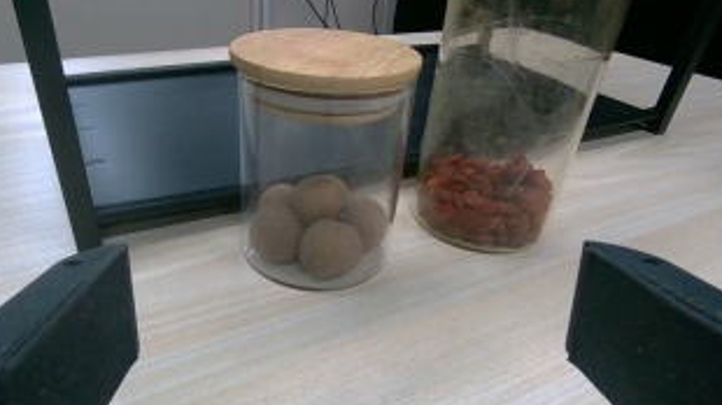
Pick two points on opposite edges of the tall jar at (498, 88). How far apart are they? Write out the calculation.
Physical size ≈ 6.2 cm
Opposite edges: (436, 77), (592, 105)
Apparent size = √((592 - 436)² + (105 - 77)²) = 158 px
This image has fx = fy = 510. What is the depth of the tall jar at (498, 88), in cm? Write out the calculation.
Distance from the camera = focal length · physical size / apparent size = 510 · 6.2 / 158 = 20.0 cm
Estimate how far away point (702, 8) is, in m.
0.323
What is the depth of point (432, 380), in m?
0.166
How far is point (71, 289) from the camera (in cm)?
7.5
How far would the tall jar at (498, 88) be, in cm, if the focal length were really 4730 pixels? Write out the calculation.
Distance from the camera = focal length · physical size / apparent size = 4730 · 6.2 / 158 = 185.6 cm
